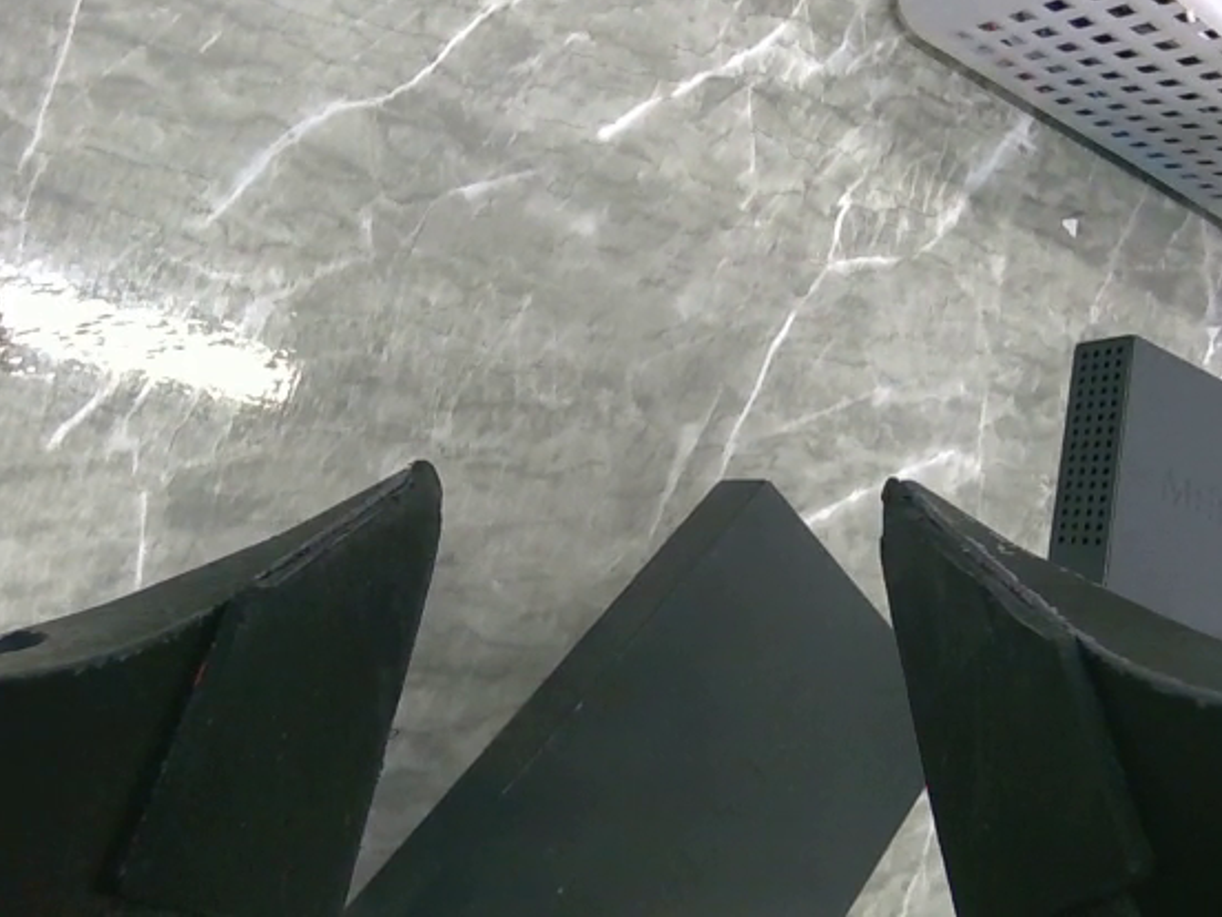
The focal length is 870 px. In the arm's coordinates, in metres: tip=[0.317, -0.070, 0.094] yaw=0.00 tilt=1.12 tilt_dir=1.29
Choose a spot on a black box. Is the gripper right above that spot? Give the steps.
Black box: at (1205, 506)
Where the gripper would land: (510, 505)
Error right in the picture ≈ 0.253 m
Error up in the picture ≈ 0.005 m
Picture right, in the arm's axes = (cos(yaw), sin(yaw)) = (cos(0.00), sin(0.00)) = (1.000, 0.000)
Picture up, in the arm's axes = (-sin(yaw), cos(yaw)) = (0.000, 1.000)
Move = error right × picture right + error up × picture up = 0.253 × (1.000, 0.000) + 0.005 × (0.000, 1.000) = (0.253, 0.005) m
New position = tip + move = (0.317, -0.070) + (0.253, 0.005) = (0.570, -0.065) m
Length of the move = √(0.253² + 0.005²) = 0.253 m
Lined up (within 0.02 m)? 0.253 ≥ 0.02, so no
